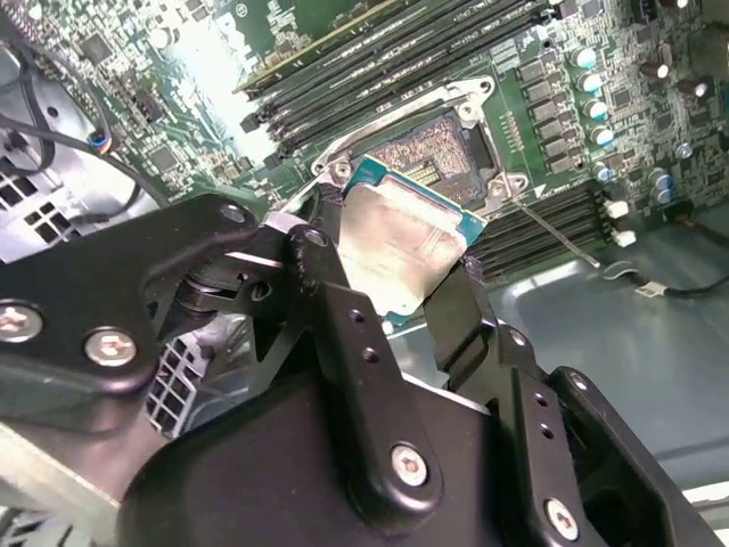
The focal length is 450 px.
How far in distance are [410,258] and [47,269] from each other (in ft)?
0.337

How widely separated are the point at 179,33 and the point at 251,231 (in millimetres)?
164

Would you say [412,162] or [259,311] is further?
[412,162]

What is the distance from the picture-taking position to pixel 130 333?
63mm

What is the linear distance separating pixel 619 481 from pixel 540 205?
0.187m

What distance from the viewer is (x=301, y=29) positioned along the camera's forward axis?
0.210m

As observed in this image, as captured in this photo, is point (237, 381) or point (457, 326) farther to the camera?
point (237, 381)

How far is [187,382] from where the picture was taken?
12.55 inches

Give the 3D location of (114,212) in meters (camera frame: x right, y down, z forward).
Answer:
(-0.151, -0.036, 0.274)

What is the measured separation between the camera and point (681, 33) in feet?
0.672

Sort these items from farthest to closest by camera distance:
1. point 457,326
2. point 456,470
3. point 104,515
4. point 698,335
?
point 698,335
point 457,326
point 456,470
point 104,515

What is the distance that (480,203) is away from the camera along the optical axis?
25.2 cm

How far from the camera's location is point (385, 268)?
15.0 centimetres

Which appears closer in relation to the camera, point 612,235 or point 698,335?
point 698,335

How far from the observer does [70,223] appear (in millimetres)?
279

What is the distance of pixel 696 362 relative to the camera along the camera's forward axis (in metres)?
0.195

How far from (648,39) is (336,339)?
22.2 centimetres

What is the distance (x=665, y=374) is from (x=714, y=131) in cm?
12.9

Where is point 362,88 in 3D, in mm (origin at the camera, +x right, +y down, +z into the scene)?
(0, -90, 221)

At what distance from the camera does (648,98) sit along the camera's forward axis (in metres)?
0.221

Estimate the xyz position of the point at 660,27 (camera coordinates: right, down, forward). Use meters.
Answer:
(0.136, -0.111, 0.204)

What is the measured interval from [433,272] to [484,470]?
0.264ft

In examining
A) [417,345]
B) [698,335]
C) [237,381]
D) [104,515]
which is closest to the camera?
[104,515]
